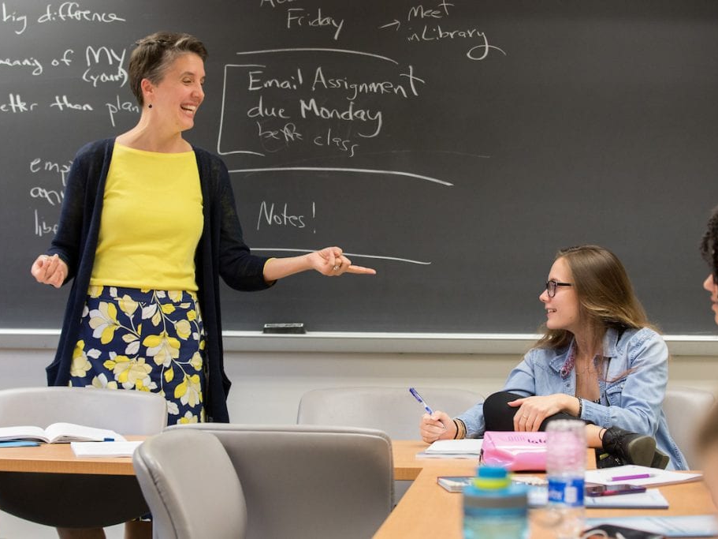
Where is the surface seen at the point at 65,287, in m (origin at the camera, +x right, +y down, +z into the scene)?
(-1.23, 0.08, 8.16)

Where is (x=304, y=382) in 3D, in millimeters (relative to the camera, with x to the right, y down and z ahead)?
(-224, 464, 8050)

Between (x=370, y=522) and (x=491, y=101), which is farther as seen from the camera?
(x=491, y=101)

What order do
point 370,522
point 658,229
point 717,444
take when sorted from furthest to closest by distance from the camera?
point 658,229 → point 370,522 → point 717,444

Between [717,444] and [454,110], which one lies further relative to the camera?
[454,110]

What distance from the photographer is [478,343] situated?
7.77 m

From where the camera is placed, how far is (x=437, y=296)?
7889 millimetres

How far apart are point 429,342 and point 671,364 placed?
3.18 ft

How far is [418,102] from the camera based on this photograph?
26.0 ft

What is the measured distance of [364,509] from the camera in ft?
14.6

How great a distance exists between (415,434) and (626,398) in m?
1.19

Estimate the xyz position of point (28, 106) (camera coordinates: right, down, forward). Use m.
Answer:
(-1.39, -0.69, 8.26)

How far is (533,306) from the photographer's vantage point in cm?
783

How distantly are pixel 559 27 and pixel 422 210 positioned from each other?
3.01 ft

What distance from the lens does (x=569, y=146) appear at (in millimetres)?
7842

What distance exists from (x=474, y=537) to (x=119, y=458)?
288cm

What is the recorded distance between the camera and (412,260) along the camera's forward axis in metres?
7.91

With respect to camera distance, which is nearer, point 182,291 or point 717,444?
point 717,444

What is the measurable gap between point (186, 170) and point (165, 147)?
11cm

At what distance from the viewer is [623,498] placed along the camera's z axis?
3794 millimetres

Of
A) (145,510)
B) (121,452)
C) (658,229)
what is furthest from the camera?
(658,229)

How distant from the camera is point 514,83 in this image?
25.8ft

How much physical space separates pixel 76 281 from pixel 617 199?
2336 millimetres
